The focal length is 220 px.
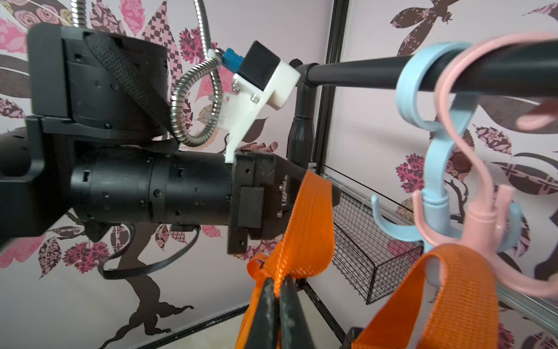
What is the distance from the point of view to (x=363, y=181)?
624mm

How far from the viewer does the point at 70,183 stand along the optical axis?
0.504 feet

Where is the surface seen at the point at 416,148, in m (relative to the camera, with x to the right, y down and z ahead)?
(0.306, -0.054, 0.493)

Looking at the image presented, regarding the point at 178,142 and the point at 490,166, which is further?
the point at 490,166

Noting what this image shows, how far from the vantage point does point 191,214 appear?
0.176 meters

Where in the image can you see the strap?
[309, 220]

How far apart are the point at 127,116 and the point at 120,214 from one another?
0.218 ft

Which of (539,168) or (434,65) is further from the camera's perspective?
(539,168)

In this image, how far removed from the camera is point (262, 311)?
78 millimetres

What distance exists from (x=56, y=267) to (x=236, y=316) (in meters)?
0.487

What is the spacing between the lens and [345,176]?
0.679 meters

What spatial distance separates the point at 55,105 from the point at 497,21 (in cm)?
57.9

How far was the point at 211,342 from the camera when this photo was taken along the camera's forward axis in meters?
0.662

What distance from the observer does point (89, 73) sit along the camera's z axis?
0.451ft

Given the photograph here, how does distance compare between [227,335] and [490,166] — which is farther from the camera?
[227,335]

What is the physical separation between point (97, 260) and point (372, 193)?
0.712 meters

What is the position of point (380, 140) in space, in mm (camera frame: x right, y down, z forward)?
(260, -82, 564)

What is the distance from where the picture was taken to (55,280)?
1.749ft
